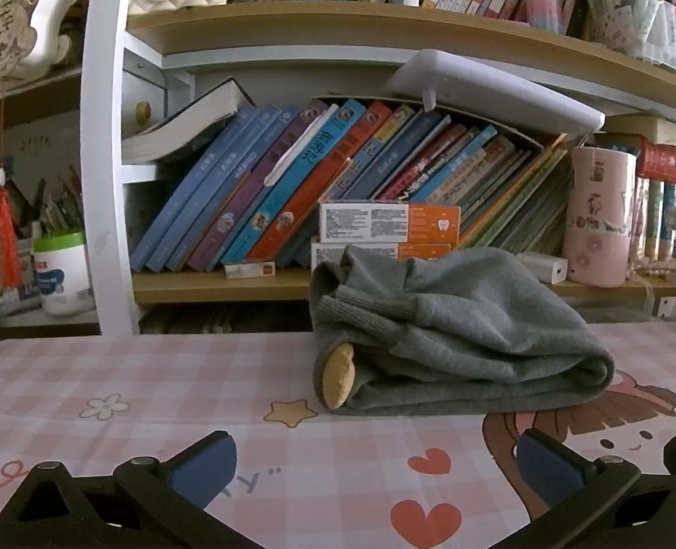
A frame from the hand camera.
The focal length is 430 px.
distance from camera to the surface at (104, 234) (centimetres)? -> 38.6 centimetres or so.
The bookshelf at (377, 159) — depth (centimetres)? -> Maybe 47.6 centimetres.
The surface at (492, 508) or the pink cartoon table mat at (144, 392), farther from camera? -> The pink cartoon table mat at (144, 392) is the farther one.
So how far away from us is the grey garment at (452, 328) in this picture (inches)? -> Close to 10.1 inches.
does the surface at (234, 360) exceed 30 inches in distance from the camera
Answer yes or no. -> no
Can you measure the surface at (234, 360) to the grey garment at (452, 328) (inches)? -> Around 7.5 inches, point to point.
